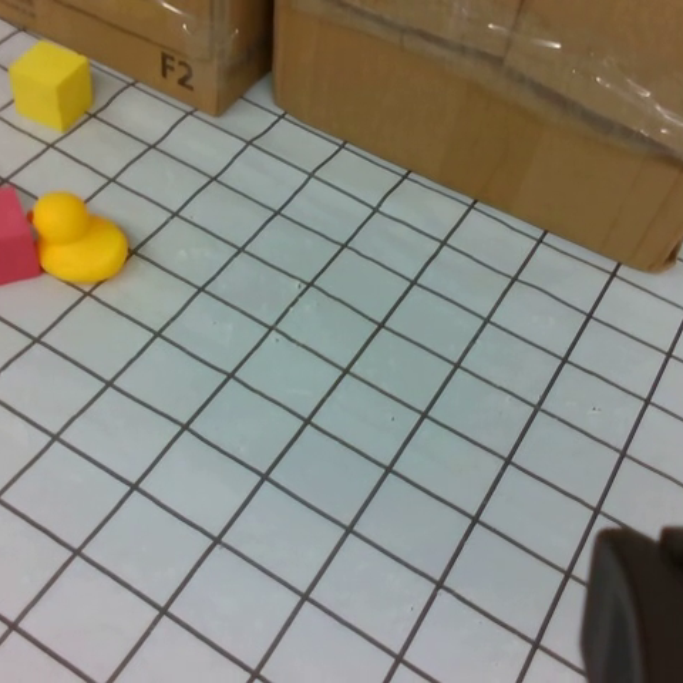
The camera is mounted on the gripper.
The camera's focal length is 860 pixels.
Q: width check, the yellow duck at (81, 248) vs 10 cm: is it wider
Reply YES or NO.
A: NO
